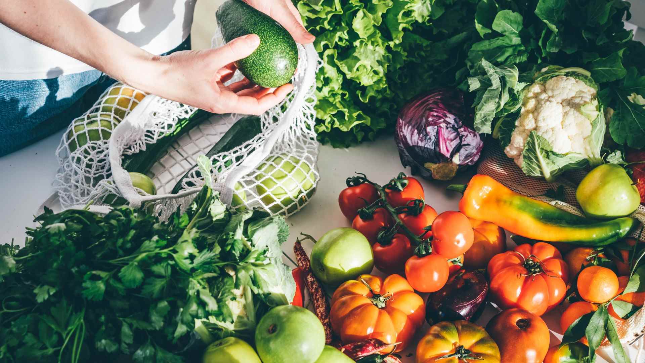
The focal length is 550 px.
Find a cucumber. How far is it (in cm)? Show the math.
Position in the image: (229, 142)
Opposite edges: (171, 192), (259, 117)
Apparent size = sqrt((259 - 171)^2 + (192 - 117)^2) = 116 px
True size ≈ 15.9 cm
Depth = focal length * true size / apparent size = 550 * 15.9 / 116 = 75.4 cm
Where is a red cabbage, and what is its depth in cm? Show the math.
Position in the image: (437, 134)
Opposite edges: (433, 90), (442, 179)
Apparent size = sqrt((442 - 433)^2 + (179 - 90)^2) = 89 px
True size ≈ 12.2 cm
Depth = focal length * true size / apparent size = 550 * 12.2 / 89 = 75.4 cm
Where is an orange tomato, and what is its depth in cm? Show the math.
Position in the image: (377, 310)
Opposite edges: (332, 309), (425, 313)
Apparent size = sqrt((425 - 332)^2 + (313 - 309)^2) = 93 px
True size ≈ 10.1 cm
Depth = focal length * true size / apparent size = 550 * 10.1 / 93 = 59.7 cm
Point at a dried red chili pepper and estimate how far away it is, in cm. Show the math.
Position in the image: (314, 290)
Opposite edges: (296, 241), (331, 341)
Apparent size = sqrt((331 - 296)^2 + (341 - 241)^2) = 106 px
True size ≈ 12.3 cm
Depth = focal length * true size / apparent size = 550 * 12.3 / 106 = 63.8 cm
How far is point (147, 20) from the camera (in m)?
0.767
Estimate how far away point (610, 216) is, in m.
0.651
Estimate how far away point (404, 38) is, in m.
0.736
